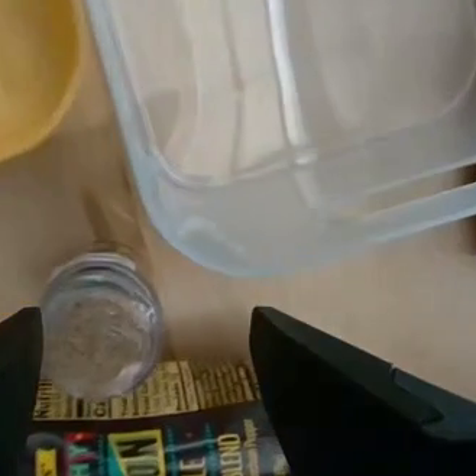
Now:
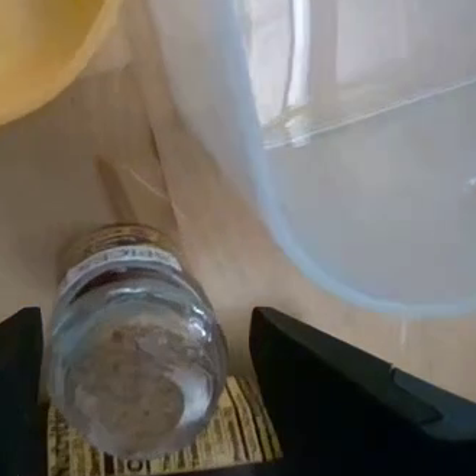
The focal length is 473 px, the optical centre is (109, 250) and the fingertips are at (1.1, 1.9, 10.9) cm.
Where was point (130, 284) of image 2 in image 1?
[92, 273]
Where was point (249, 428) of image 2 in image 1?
[190, 388]
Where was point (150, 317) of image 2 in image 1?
[103, 294]
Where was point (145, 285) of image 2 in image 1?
[103, 274]
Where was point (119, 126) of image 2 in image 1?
[100, 170]
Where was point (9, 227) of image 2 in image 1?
[14, 244]
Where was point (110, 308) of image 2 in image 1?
[74, 288]
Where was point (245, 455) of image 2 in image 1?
[185, 406]
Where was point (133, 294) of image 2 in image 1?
[93, 279]
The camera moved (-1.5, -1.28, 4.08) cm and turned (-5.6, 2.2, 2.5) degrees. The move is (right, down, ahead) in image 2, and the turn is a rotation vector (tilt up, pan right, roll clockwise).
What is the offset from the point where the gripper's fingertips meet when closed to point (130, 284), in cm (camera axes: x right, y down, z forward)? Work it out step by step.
In image 1: (92, 273)
Lens distortion: small
Without the rotation = (92, 273) rotated by (5.6, -2.2, -2.5) degrees = (74, 228)
Parallax in x = 74 - 130 = -56 px
Pixels from centre = 74 - 109 = -35 px
Depth = (focal length * move right - pixels from centre * move ahead) / parallax = (473 * (-1.5) - (-35) * 4.08) / (-56) = (-709.5 - (-142.8)) / (-56) = -566.7 / (-56) = 10.1 cm
Right of the camera = (x - centre x) * depth / focal length = (130 - 109) * 10.1 / 473 = 0.4 cm
Down from the camera = (y - centre y) * depth / focal length = (284 - 250) * 10.1 / 473 = 0.7 cm
From the fingertips = (right, down, depth) - fingertips = (0.4, 0.7, 10.1) - (1.1, 1.9, 10.9) = (-0.7, -1.2, -0.8) cm
If I closed now, would that point be between the fingertips? maybe
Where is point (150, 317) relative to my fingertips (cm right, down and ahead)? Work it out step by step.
In image 1: (103, 294)
Lens distortion: small
Without the rotation = (103, 294) rotated by (5.6, -2.2, -2.5) degrees = (86, 248)
Parallax in y = 248 - 317 = -69 px
Pixels from centre = 248 - 250 = -2 px
Depth = (focal length * move down - pixels from centre * move ahead) / parallax = (473 * (-1.28) - (-2) * 4.08) / (-69) = (-605.44 - (-8.16)) / (-69) = -597.28 / (-69) = 8.7 cm
Right of the camera = (x - centre x) * depth / focal length = (150 - 109) * 8.7 / 473 = 0.8 cm
Down from the camera = (y - centre y) * depth / focal length = (317 - 250) * 8.7 / 473 = 1.2 cm
From the fingertips = (right, down, depth) - fingertips = (0.8, 1.2, 8.7) - (1.1, 1.9, 10.9) = (-0.3, -0.7, -2.2) cm
If I closed now, would that point be between the fingertips? maybe
